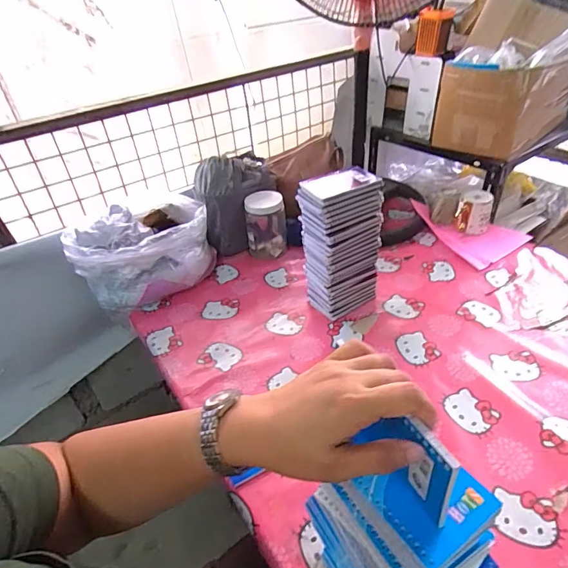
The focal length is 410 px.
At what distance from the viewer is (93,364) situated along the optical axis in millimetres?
1079

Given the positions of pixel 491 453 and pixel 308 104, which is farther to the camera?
pixel 308 104

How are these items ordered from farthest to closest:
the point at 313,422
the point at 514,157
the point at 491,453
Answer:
the point at 514,157
the point at 491,453
the point at 313,422

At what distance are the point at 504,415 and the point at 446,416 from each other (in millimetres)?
93

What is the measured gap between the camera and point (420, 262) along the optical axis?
3.351 ft

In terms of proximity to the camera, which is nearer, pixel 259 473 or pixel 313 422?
pixel 313 422

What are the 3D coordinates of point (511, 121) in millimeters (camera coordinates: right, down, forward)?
(555, -396, 1008)

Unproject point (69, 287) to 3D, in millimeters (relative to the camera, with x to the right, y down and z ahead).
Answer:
(-521, 9, 1003)

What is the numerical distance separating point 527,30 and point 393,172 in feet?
2.160

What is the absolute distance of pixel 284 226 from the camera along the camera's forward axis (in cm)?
112.3

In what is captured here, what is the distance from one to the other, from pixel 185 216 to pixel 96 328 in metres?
0.374

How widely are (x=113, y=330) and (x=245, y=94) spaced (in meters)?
0.716

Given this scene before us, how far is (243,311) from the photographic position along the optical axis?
93.8 cm

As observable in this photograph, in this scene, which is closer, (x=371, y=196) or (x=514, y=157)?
(x=371, y=196)

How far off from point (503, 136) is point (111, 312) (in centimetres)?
104.6

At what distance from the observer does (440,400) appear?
0.703 metres

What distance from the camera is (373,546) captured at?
0.331 meters

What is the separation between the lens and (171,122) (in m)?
1.027

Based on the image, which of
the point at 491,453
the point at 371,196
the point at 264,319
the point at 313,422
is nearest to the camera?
the point at 313,422

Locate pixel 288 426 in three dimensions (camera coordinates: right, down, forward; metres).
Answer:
(0.003, 0.096, 0.280)

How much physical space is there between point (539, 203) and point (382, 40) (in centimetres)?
68.1

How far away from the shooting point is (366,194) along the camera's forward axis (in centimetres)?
76.0

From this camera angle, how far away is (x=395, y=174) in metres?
1.607
